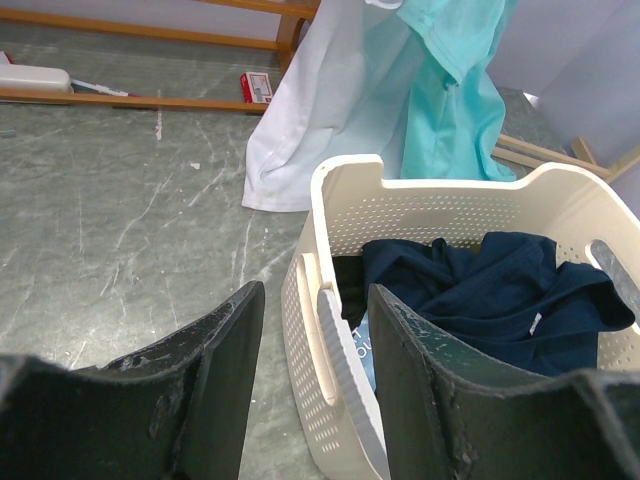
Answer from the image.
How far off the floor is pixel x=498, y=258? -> Its height is 14.1 centimetres.
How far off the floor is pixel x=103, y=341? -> Its height is 0.0 centimetres.
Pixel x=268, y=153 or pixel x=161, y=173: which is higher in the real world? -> Pixel x=268, y=153 is higher.
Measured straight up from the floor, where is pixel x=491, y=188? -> It's 15.8 centimetres up.
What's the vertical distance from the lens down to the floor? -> The camera is at 41.9 centimetres.
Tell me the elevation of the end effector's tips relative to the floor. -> The tips are 29.0 centimetres up.
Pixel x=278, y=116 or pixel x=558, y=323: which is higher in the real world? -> It's pixel x=558, y=323.
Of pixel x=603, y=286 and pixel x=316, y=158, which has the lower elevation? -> Pixel x=316, y=158 is lower.
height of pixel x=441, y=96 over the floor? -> It's 17.3 centimetres up.
